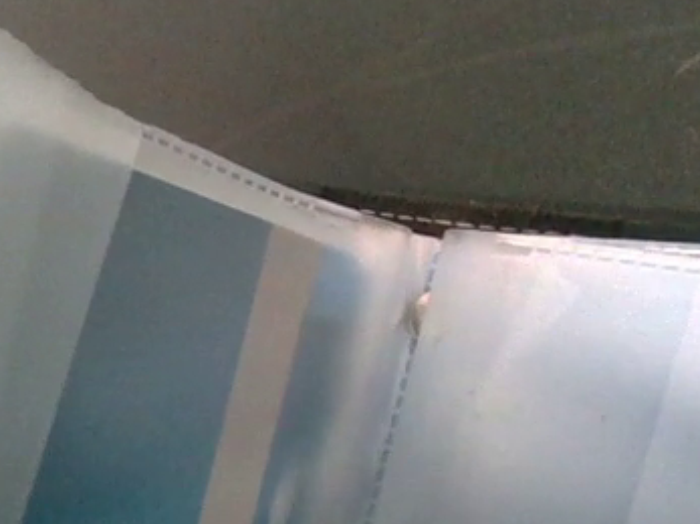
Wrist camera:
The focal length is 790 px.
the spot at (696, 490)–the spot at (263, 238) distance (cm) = 6
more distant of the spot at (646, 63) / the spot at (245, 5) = spot at (245, 5)
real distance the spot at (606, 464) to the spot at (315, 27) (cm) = 8
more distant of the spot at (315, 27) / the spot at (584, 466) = spot at (315, 27)
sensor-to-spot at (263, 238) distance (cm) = 9
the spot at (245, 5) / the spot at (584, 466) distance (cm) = 9
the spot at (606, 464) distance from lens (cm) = 9
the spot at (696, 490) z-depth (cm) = 9
